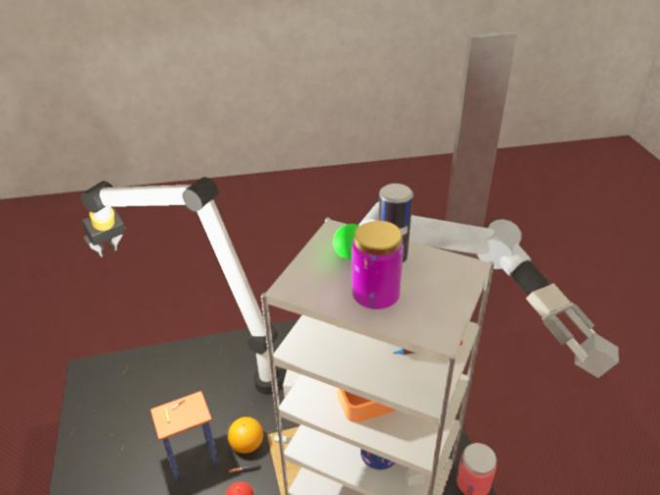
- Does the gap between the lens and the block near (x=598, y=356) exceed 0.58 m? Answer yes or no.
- Yes
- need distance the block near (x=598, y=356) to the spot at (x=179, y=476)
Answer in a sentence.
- They're about 0.94 m apart.
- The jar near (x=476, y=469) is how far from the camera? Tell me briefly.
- 1.25 m from the camera.
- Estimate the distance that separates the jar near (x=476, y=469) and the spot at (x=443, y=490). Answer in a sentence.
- My estimate is 0.12 m.
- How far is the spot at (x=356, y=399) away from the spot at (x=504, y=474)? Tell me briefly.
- Around 1.43 m, point to point.
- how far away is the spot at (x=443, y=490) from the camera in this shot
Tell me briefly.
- 1.32 m.
